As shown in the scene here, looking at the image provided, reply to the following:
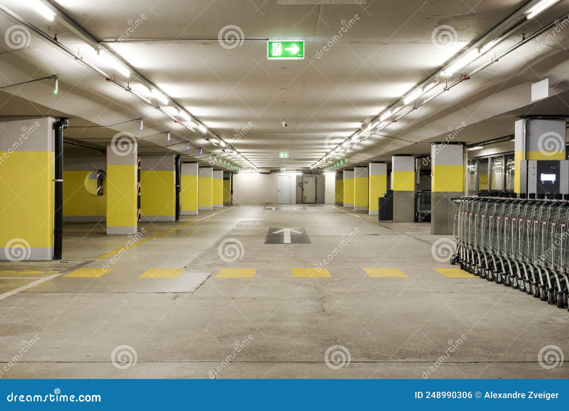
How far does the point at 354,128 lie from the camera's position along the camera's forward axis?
67.4ft

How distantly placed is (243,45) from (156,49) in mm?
1607

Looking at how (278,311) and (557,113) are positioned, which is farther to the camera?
(557,113)

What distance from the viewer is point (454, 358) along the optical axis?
5035 millimetres

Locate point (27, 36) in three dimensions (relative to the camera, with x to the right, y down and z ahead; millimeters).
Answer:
(-3877, -2549, 7797)

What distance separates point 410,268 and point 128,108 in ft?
28.9

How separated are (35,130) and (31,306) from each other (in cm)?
598

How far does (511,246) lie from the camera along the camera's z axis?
29.0ft

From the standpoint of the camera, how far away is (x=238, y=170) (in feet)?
168

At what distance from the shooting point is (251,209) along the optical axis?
138 ft

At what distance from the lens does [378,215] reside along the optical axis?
84.6 ft

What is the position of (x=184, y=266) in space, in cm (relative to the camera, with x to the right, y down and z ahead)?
(-214, 131, 1106)

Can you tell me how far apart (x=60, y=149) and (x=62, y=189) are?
0.95 metres

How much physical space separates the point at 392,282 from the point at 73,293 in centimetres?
537

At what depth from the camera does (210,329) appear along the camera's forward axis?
238 inches

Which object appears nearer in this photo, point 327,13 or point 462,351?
point 462,351

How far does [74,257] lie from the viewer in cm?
1239

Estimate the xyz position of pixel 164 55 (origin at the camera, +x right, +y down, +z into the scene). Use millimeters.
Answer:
(-2212, -2773, 9523)

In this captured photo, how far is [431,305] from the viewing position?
740 centimetres

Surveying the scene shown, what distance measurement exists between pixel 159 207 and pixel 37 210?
1363cm

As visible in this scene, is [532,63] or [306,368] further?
[532,63]

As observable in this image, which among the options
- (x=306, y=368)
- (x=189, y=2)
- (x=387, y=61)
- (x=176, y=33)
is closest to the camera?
(x=306, y=368)

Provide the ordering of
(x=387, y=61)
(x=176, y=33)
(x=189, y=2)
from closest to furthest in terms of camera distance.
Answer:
(x=189, y=2) → (x=176, y=33) → (x=387, y=61)
